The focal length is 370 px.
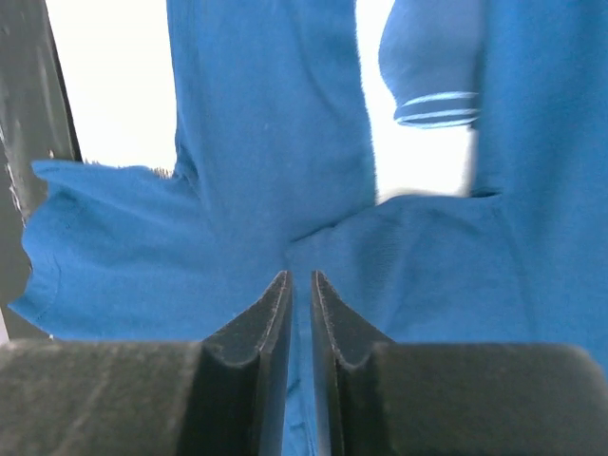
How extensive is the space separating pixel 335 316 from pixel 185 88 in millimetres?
190

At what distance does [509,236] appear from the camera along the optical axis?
189mm

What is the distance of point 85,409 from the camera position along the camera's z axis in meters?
0.03

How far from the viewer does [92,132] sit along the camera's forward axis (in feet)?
0.85

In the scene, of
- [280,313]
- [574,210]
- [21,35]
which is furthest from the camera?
[21,35]

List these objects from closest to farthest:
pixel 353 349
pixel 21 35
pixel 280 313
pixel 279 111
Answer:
pixel 353 349, pixel 280 313, pixel 279 111, pixel 21 35

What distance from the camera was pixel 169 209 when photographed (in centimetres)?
24.4

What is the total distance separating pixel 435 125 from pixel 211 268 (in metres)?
0.16

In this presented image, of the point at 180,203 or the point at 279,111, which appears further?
the point at 180,203

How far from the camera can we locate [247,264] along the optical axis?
239mm

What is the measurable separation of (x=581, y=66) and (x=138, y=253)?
0.27 metres

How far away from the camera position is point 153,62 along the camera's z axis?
0.23m

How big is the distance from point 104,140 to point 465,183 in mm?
235

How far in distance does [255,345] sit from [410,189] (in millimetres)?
150

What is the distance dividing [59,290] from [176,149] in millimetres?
159

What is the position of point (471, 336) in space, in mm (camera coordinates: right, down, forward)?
(93, 58, 207)

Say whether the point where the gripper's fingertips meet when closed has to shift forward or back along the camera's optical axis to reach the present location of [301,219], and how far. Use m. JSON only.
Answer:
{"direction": "forward", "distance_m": 0.072}

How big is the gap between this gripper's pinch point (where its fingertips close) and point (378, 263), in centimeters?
6.1

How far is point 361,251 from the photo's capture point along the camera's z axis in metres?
0.20

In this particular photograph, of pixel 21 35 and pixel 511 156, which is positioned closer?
pixel 511 156

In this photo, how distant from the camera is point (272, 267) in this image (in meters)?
0.23

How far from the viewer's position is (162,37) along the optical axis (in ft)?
0.75

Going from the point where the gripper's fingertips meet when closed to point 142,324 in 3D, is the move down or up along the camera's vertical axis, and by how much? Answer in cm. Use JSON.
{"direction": "down", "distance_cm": 4.9}

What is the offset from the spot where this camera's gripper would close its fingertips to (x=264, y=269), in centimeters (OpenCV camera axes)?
(-2.4, 0.4, 8.7)

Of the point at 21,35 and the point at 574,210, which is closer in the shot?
the point at 574,210

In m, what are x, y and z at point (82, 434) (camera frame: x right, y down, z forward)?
(-0.018, 0.016, 0.029)

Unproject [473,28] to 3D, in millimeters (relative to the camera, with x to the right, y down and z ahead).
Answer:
(82, -99, 179)
